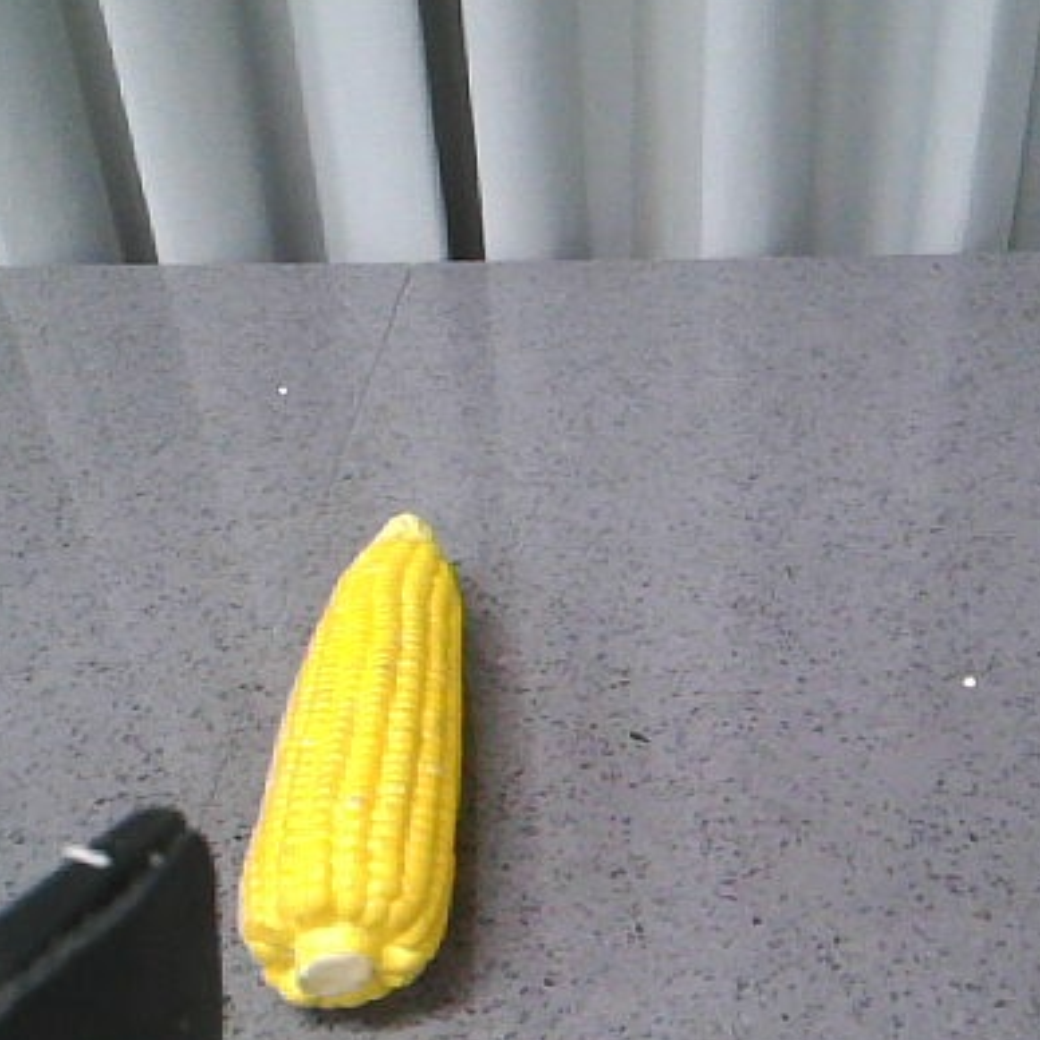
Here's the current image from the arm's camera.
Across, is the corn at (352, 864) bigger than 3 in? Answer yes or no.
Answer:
no
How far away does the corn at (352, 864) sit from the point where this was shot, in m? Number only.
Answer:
0.300
